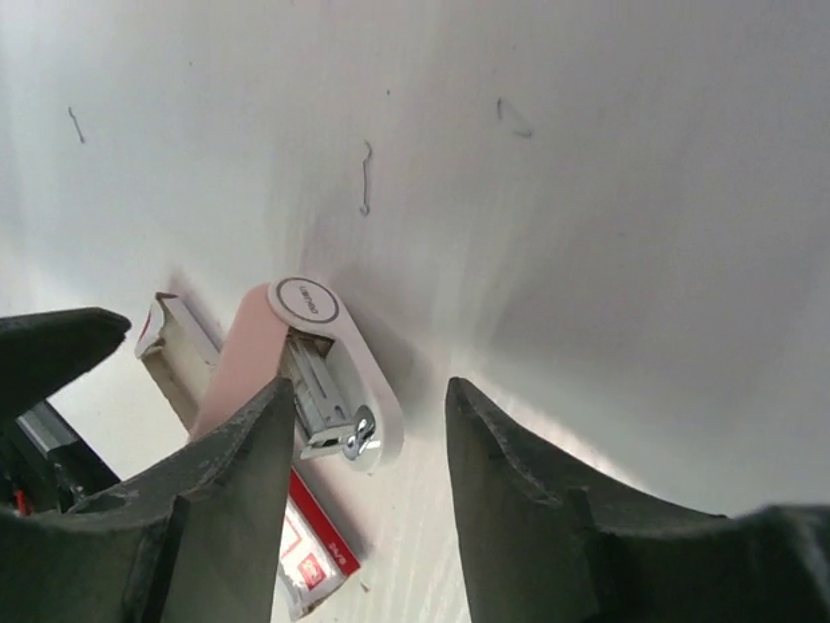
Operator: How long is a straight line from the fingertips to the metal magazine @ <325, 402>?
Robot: 21 millimetres.
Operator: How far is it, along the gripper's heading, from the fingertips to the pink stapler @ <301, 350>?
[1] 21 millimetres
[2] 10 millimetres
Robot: 1
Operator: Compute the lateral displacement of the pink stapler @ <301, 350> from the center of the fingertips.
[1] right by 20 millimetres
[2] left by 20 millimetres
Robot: 2
